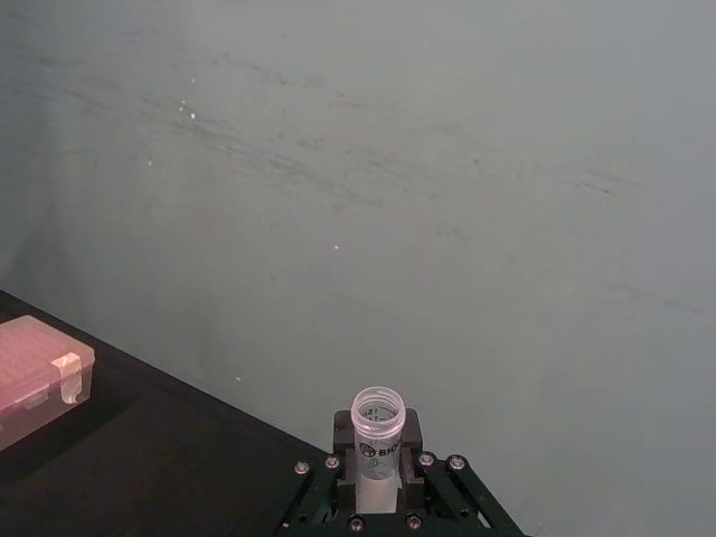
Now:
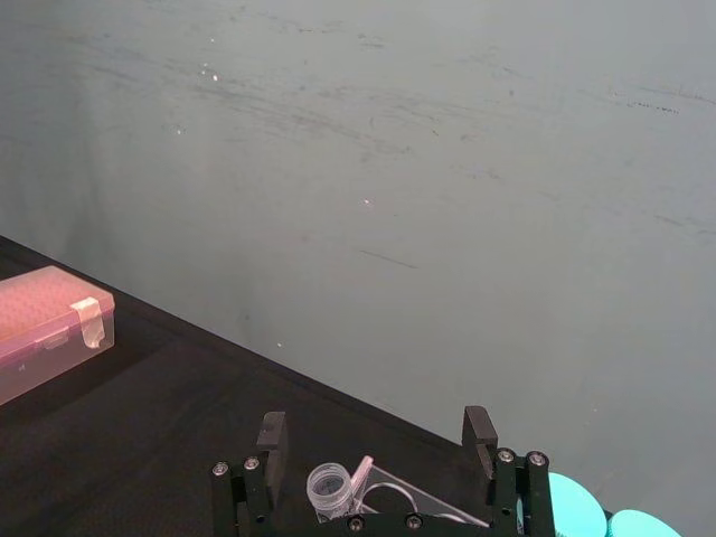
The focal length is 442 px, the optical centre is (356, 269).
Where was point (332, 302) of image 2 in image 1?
[296, 340]
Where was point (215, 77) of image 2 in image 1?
[193, 115]
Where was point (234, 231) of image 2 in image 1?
[200, 264]
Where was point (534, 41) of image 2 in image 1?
[499, 120]
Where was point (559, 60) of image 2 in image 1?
[520, 139]
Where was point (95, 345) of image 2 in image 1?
[72, 400]
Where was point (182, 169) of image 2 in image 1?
[151, 200]
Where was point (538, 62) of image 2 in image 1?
[502, 138]
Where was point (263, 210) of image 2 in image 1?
[232, 247]
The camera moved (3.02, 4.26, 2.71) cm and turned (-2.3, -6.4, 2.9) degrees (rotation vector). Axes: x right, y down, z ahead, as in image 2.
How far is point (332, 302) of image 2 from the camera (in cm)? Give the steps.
Match in image 1: (296, 340)
Lens distortion: small
Without the rotation = (296, 340) rotated by (2.3, 6.4, -2.9) degrees = (349, 323)
Parallax in y = 323 − 302 = 21 px
Pixels from centre = 323 − 269 = 54 px
Depth = (focal length × move down − pixels from centre × move ahead) / parallax = (442 × 4.26 − 54 × 2.71) / 21 = (1882.92 − 146.34) / 21 = 1736.58 / 21 = 82.7 cm
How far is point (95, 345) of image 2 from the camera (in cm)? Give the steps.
Match in image 1: (72, 400)
Lens distortion: small
Without the rotation = (72, 400) rotated by (2.3, 6.4, -2.9) degrees = (146, 386)
Parallax in x = 146 − 95 = 51 px
Pixels from centre = 146 − 356 = -210 px
Depth = (focal length × move right − pixels from centre × move ahead) / parallax = (442 × 3.02 − (-210) × 2.71) / 51 = (1334.84 − (-569.1)) / 51 = 1903.94 / 51 = 37.3 cm
